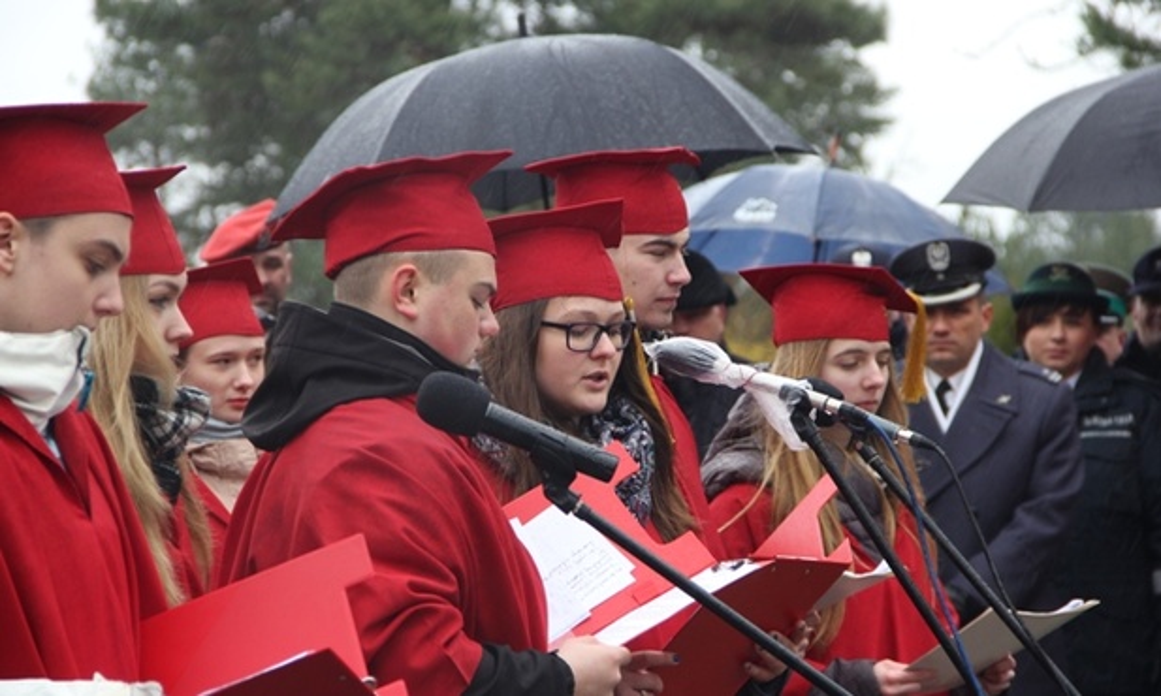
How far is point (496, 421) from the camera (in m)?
7.238
